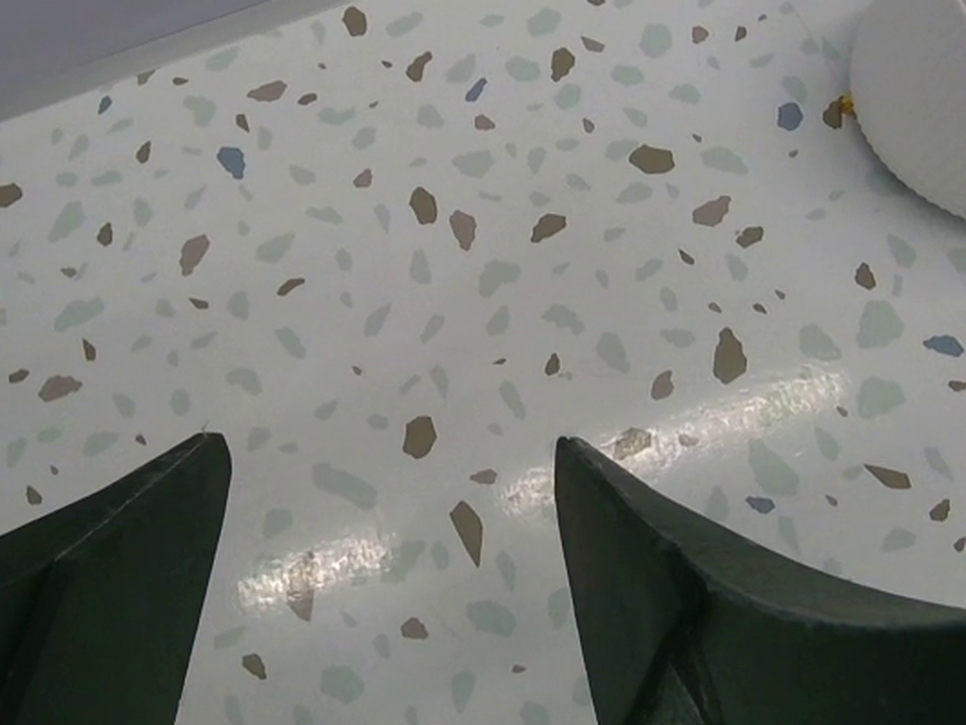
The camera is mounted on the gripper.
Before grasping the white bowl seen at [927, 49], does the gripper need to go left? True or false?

False

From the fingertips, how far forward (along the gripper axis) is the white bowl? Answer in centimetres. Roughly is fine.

About 17 cm.

